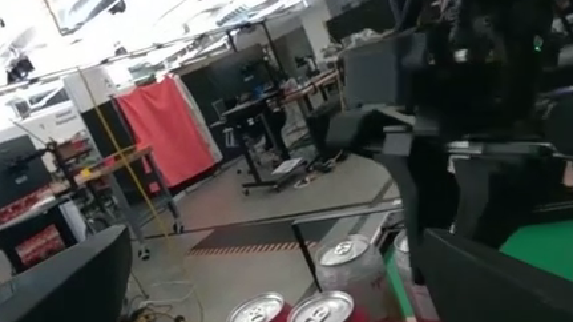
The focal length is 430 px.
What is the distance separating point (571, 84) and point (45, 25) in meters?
4.796

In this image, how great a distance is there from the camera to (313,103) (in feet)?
15.948

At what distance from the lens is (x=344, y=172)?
4.077 metres

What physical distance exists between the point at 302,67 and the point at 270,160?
1.162 m

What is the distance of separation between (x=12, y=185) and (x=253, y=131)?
2.560 meters

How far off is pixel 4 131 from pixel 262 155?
2.777 m

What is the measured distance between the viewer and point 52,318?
65 millimetres

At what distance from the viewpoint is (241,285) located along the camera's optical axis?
9.025ft

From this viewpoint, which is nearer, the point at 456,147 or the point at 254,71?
the point at 456,147

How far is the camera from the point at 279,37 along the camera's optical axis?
199.41 inches

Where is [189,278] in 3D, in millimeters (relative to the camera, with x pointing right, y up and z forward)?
(-735, -887, 3166)

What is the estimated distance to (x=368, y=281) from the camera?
15.74 inches

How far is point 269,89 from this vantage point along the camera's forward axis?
4512 millimetres

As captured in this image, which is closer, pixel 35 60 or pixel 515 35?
pixel 515 35

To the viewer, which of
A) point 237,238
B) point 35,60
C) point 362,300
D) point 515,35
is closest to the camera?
point 515,35

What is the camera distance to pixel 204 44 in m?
4.948

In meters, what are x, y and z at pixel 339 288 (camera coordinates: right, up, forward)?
(0.048, -0.117, 0.402)

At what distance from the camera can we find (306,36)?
5140 mm

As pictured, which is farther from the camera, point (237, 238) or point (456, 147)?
point (237, 238)

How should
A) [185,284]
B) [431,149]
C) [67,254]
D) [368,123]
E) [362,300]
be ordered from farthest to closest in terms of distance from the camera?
[185,284] > [362,300] > [368,123] > [431,149] > [67,254]

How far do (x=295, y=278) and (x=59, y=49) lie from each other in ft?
12.129

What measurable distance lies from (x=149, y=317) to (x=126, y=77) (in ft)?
9.596

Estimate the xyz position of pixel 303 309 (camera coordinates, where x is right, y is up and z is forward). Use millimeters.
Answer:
(13, -120, 348)
